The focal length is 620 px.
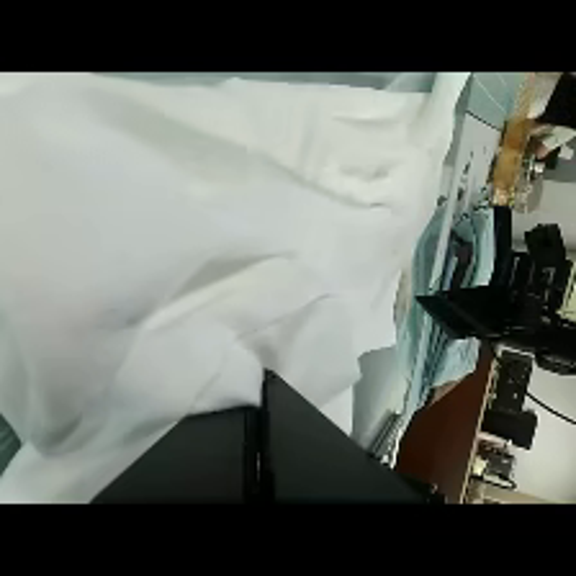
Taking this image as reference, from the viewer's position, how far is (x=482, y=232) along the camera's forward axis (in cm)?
104.9
